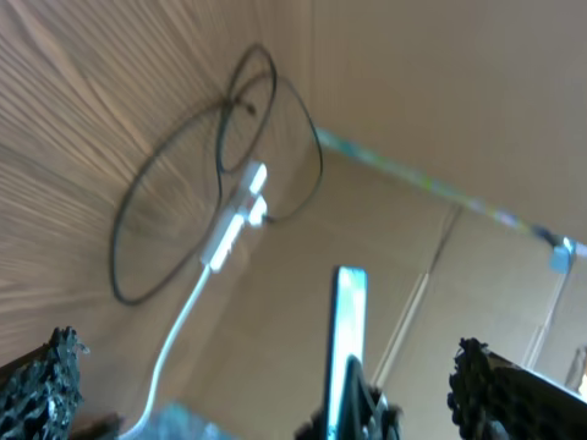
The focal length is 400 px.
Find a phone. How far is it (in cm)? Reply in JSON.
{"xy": [350, 279], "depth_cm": 38.0}
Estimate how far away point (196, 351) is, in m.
0.971
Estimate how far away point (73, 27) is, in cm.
25.8
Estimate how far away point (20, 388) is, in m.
0.074
